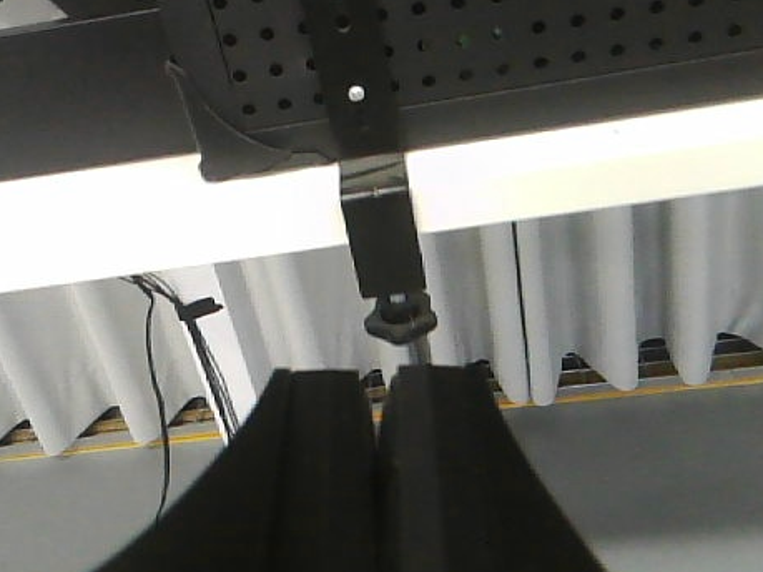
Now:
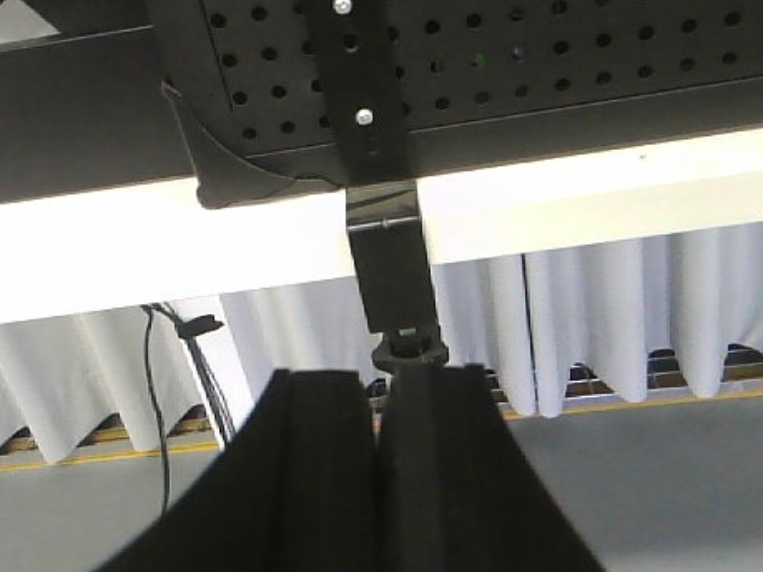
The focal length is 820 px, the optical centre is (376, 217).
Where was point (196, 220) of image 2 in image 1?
[198, 193]
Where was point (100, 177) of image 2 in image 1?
[107, 153]
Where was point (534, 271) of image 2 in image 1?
[526, 260]
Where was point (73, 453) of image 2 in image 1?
[74, 444]
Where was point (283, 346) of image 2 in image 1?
[281, 336]
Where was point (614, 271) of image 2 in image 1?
[604, 259]
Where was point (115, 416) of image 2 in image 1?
[115, 409]
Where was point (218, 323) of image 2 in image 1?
[218, 306]
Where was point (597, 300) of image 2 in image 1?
[588, 290]
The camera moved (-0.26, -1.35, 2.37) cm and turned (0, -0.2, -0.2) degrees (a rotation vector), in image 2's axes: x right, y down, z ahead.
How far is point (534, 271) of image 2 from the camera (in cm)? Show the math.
In image 1: (526, 260)
Lens distortion: small
Without the rotation = (526, 260) rotated by (0, 0.2, 0.2) degrees = (529, 261)
Disparity in y = 261 - 271 = -10 px
Pixels from centre = 261 - 217 = 44 px
Depth = (focal length · move down - pixels from centre · move ahead) / disparity = (820 · (-1.35) - 44 · 2.37) / (-10) = (-1107 - 104.28) / (-10) = -1211.28 / (-10) = 121.1 cm
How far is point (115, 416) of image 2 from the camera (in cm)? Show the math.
In image 1: (115, 409)
Lens distortion: small
Without the rotation = (115, 409) rotated by (0, 0.2, 0.2) degrees = (117, 408)
Disparity in y = 408 - 416 = -8 px, too small to triangulate
Depth ≈ 148.5 cm
